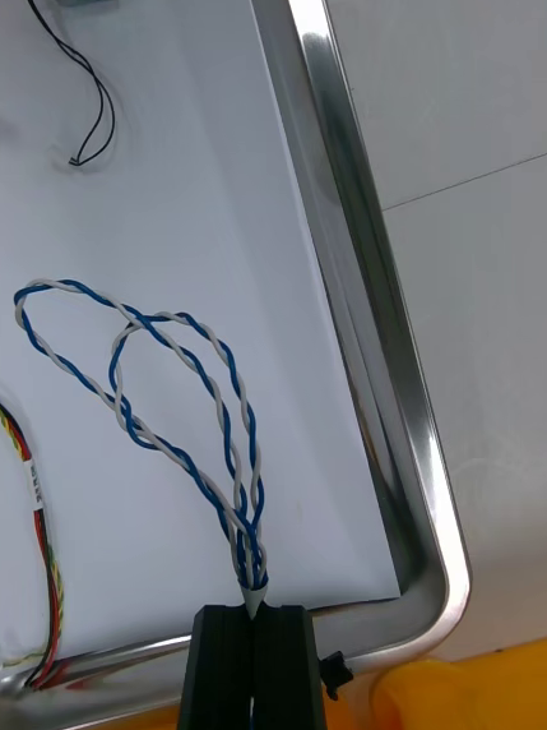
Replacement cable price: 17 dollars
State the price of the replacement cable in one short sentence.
The replacement cable costs 17 dollars.
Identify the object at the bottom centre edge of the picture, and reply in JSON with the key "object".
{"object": "black gripper jaws"}
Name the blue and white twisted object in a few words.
a twisted pair of wires
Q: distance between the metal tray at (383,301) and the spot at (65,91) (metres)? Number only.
0.14
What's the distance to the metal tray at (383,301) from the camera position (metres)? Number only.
0.17
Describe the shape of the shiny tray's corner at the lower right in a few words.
rounded
